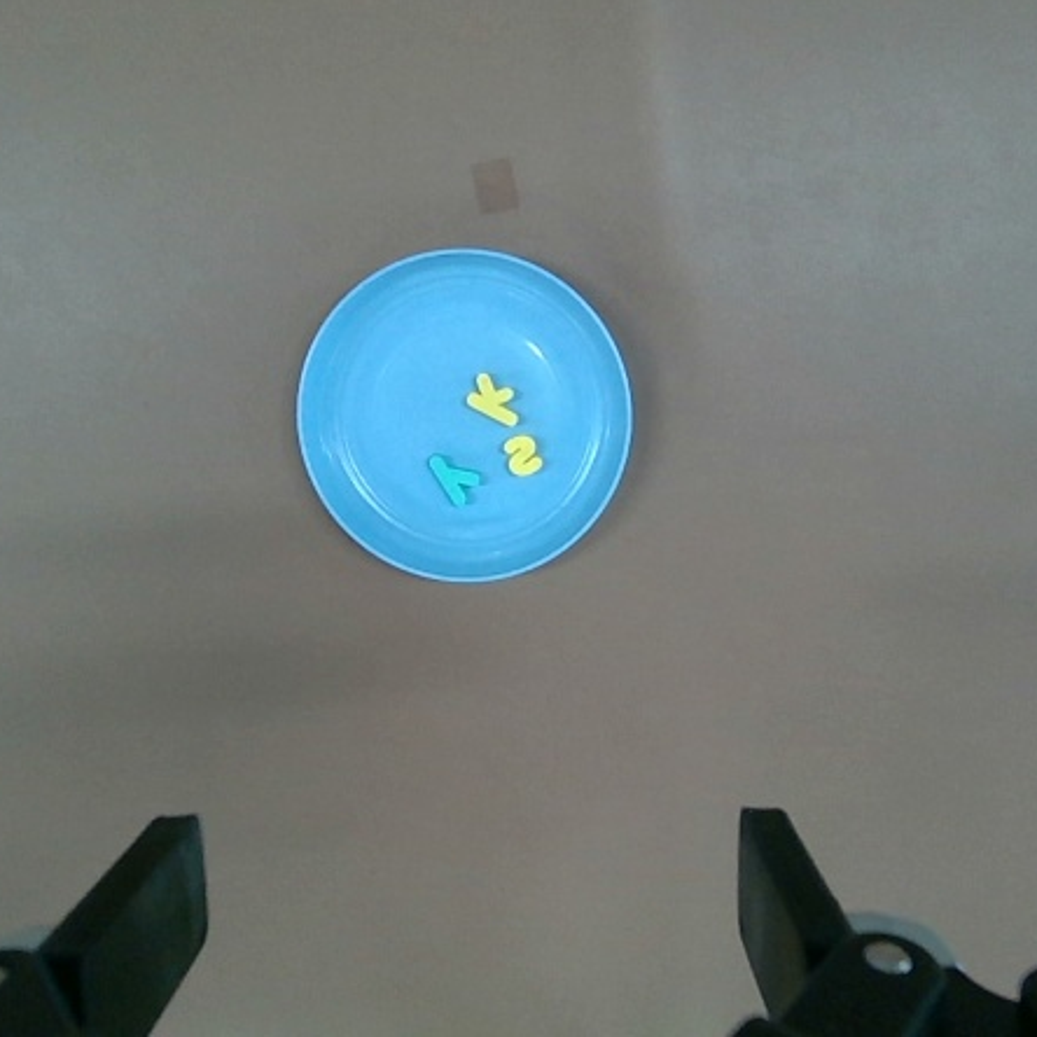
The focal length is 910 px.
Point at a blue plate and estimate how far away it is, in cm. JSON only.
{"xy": [374, 372], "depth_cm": 54.6}
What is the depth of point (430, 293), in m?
0.537
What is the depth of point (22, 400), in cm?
55.6
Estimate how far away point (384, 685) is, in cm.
58.6
